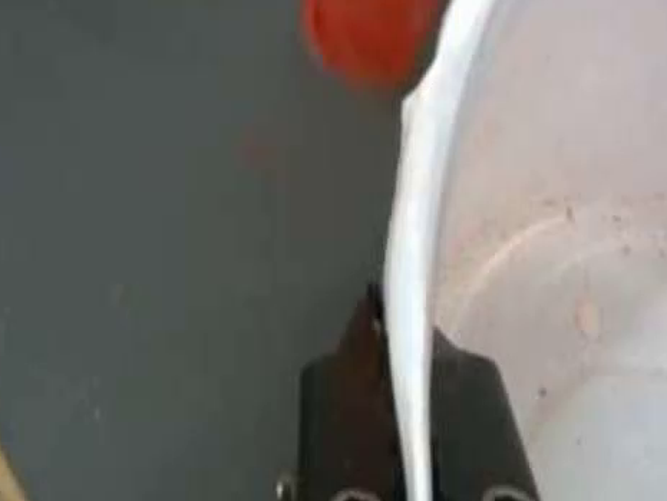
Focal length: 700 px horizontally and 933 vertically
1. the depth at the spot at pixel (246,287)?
Seen from the camera, the spot at pixel (246,287) lies at a depth of 28.0 cm.
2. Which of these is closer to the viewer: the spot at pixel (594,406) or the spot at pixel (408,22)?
Comparing how far the spot at pixel (594,406) and the spot at pixel (408,22) are from the camera, the nearer is the spot at pixel (594,406).
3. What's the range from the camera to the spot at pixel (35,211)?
The depth of the spot at pixel (35,211) is 27.6 cm.
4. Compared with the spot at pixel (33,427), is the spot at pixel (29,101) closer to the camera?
nope
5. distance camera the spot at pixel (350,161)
Measured from the camera, the spot at pixel (350,161) is 31.8 cm away.
